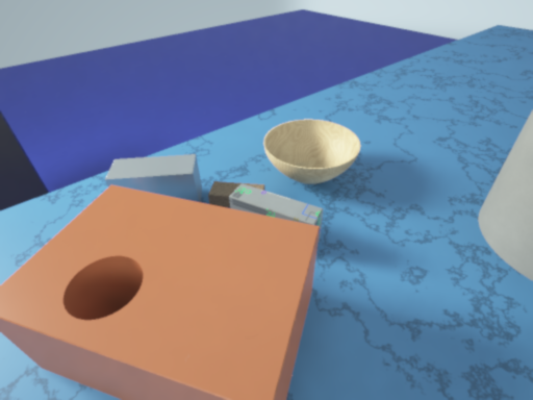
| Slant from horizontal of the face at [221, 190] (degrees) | 2 |
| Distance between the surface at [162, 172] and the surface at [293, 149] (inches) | 6 |
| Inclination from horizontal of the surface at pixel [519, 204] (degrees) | 89 |
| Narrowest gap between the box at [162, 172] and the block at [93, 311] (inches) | 2 |
